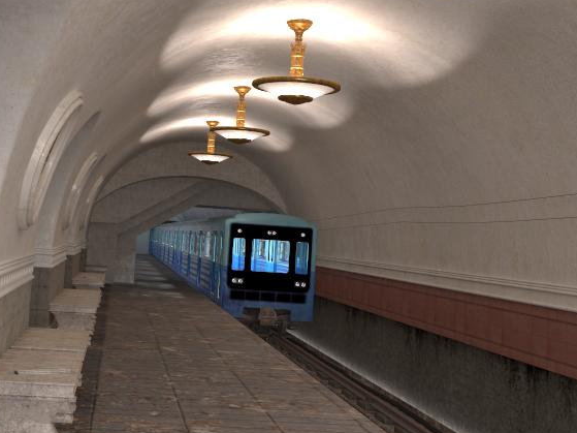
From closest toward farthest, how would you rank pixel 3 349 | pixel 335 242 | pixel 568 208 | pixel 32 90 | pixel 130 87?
pixel 32 90
pixel 3 349
pixel 568 208
pixel 130 87
pixel 335 242

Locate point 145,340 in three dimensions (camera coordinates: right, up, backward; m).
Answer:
(-2.01, -1.73, -12.82)

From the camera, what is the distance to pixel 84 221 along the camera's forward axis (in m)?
18.8

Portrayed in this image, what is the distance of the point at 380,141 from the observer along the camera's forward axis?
14444 mm

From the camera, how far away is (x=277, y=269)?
21136 mm

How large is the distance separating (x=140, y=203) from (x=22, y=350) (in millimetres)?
18068

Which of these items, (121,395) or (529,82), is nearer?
(121,395)

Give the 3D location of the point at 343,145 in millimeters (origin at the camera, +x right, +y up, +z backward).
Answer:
(962, 1269, -16345)

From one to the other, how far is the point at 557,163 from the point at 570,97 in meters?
1.11

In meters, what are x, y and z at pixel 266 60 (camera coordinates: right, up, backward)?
(-0.30, 2.19, -12.76)

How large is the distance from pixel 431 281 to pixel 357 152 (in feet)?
9.57

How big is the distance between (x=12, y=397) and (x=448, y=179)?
8.16 m

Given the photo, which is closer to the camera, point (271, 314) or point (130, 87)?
point (130, 87)

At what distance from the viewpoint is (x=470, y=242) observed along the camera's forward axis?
497 inches

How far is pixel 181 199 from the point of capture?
26.1m

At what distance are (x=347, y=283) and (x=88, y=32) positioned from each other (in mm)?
13551

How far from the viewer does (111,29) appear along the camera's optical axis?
680cm

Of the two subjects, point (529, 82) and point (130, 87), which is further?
point (130, 87)

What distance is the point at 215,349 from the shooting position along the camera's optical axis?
12.4 metres

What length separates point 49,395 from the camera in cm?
585

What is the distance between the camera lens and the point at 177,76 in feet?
41.3

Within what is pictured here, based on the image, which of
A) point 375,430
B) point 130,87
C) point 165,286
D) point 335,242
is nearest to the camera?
point 375,430

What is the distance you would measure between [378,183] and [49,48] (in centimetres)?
1104
